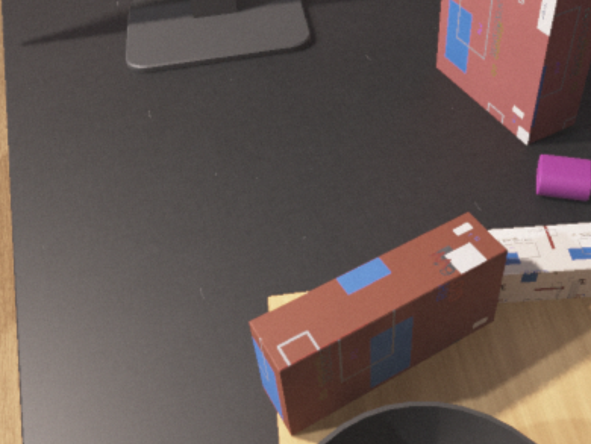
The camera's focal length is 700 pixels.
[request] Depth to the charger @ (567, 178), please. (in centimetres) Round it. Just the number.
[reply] 60
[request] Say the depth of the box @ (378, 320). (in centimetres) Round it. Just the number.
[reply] 45
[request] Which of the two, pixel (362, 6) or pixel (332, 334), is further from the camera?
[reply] pixel (362, 6)
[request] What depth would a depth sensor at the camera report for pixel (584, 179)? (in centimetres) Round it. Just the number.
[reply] 60
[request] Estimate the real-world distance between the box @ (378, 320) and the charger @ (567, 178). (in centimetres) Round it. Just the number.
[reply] 26
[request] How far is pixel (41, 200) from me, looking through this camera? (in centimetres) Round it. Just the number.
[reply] 67
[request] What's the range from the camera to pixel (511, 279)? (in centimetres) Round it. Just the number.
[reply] 53
